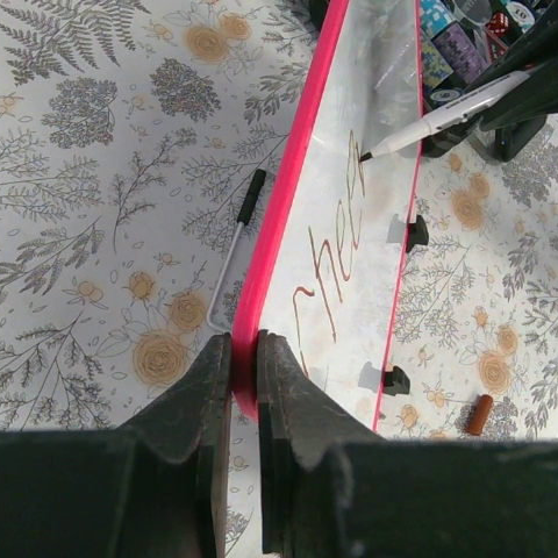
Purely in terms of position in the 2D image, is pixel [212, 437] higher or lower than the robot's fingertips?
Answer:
lower
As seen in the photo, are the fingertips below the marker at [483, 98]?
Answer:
yes
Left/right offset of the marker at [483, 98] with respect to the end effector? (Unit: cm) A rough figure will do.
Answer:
right 11 centimetres
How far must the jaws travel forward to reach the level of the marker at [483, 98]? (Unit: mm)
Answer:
~132 millimetres
